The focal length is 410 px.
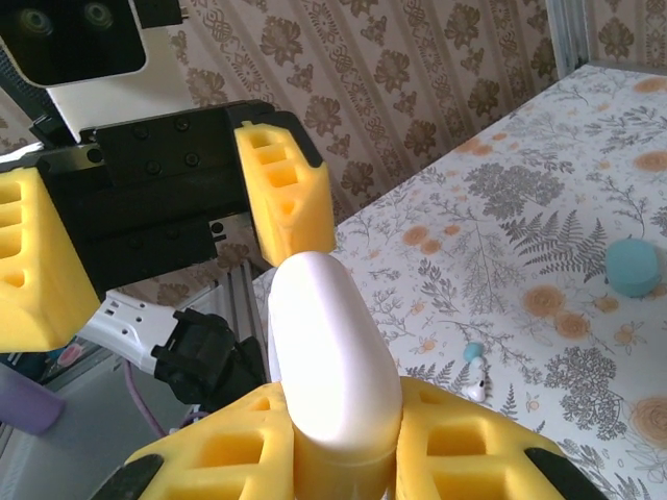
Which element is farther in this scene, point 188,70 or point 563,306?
point 188,70

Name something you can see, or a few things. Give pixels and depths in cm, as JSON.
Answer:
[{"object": "table", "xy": [541, 208], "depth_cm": 52.1}]

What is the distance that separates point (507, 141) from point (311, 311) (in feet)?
2.193

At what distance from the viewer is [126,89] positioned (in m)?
0.157

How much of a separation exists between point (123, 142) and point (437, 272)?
0.439 metres

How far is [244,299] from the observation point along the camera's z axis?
0.703 metres

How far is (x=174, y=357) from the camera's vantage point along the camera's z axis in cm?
42.6

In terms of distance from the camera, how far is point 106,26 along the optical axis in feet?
0.446

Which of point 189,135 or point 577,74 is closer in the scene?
point 189,135

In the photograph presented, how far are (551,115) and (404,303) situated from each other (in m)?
0.410

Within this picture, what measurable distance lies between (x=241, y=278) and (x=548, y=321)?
1.719 feet

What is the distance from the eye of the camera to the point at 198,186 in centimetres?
16.8

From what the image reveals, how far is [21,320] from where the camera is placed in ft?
0.333

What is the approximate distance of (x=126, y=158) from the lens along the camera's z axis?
157 millimetres

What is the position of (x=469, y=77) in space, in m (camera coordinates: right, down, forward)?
(0.244, -0.316, 0.743)

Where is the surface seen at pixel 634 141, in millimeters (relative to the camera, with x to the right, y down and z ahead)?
(390, -142, 527)

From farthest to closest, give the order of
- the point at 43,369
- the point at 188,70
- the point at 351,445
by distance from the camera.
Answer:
the point at 43,369 > the point at 188,70 > the point at 351,445

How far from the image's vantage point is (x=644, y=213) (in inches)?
17.48
